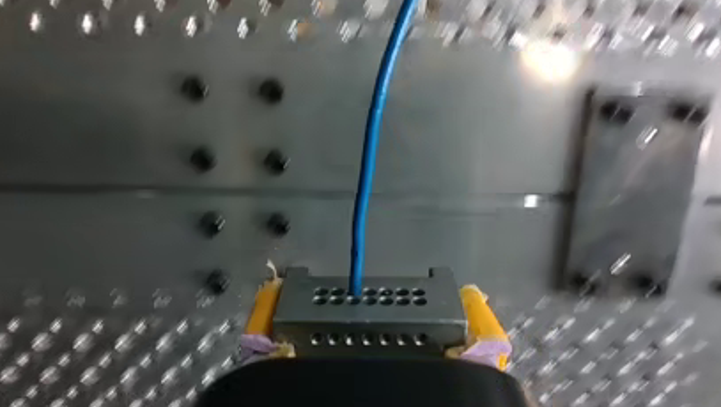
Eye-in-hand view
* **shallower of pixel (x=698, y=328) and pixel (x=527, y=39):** pixel (x=527, y=39)
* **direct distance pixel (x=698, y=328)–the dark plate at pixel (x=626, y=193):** 3.4 inches
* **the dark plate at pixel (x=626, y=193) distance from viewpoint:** 9.2 inches
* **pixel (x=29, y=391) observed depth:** 10.5 inches
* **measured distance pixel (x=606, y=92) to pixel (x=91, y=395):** 11.0 inches
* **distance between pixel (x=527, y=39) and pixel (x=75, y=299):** 9.1 inches
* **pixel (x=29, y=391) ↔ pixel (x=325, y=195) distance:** 7.2 inches
